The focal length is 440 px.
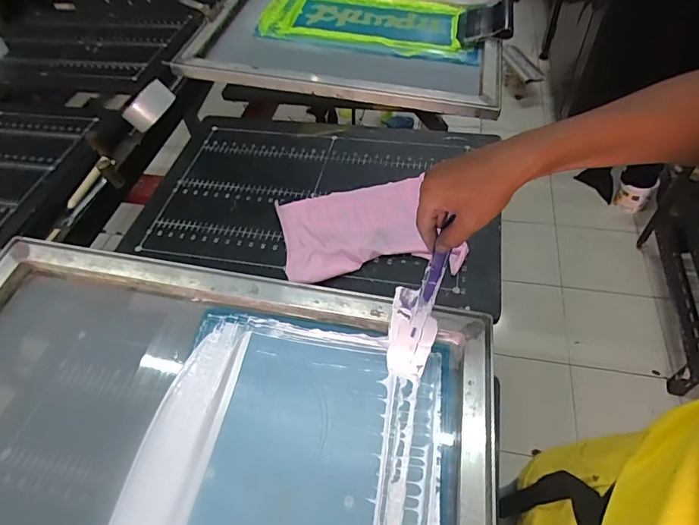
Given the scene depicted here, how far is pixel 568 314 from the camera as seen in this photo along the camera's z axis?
1.428 m

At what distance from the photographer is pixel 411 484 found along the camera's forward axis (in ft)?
1.528

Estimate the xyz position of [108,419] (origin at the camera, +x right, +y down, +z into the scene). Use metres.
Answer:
(-0.293, 0.191, 0.537)

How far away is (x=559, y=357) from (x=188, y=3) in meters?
1.369

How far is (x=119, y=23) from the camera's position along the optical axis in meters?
1.174

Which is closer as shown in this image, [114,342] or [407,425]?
[407,425]

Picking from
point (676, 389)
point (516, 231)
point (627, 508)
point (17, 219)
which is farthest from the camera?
point (516, 231)

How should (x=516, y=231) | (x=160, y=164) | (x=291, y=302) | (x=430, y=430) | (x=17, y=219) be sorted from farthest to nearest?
(x=160, y=164)
(x=516, y=231)
(x=17, y=219)
(x=291, y=302)
(x=430, y=430)

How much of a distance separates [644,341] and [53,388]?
1.495m

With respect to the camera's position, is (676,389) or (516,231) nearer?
(676,389)

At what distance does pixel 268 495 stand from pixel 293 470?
0.034 metres

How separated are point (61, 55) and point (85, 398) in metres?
0.933

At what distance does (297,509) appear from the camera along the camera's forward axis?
448 millimetres

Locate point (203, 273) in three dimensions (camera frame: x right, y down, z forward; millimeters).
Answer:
(-193, 15, 584)

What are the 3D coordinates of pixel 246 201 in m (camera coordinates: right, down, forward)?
(-0.175, -0.103, 0.748)

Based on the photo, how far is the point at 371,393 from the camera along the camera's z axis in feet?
1.719

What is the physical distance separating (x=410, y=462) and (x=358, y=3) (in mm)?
1030

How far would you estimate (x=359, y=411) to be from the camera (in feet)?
1.675

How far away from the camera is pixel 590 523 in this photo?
0.342 metres

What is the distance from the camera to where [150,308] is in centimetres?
59.2

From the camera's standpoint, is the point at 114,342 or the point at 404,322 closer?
the point at 404,322

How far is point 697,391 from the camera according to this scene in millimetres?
1219

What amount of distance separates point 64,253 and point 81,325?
10.0 centimetres
